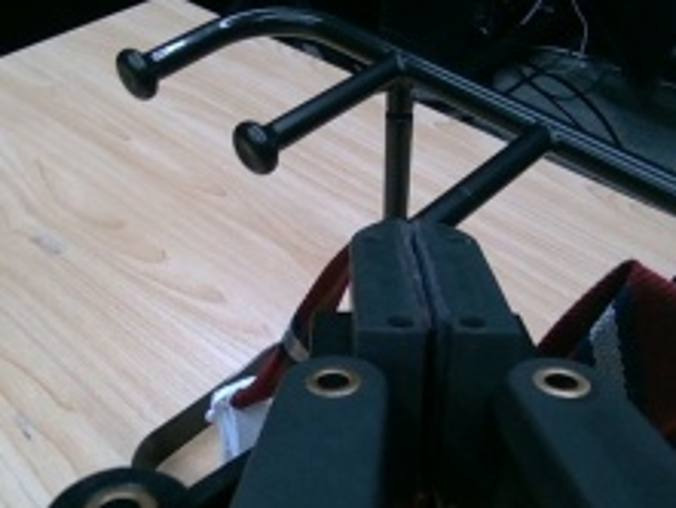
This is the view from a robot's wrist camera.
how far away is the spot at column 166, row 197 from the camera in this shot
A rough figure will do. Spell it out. forty-three centimetres
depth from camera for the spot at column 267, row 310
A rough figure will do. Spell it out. thirty-six centimetres
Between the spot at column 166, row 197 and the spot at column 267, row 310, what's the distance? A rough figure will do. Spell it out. twelve centimetres
